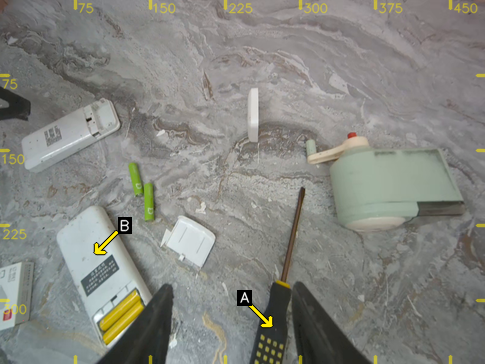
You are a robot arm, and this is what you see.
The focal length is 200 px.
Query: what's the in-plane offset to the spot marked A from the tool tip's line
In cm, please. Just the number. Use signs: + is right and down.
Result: (3.5, 9.5)
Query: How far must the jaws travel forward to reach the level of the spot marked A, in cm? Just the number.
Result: 4.0
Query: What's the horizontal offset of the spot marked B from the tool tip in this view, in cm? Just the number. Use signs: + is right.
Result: -14.0
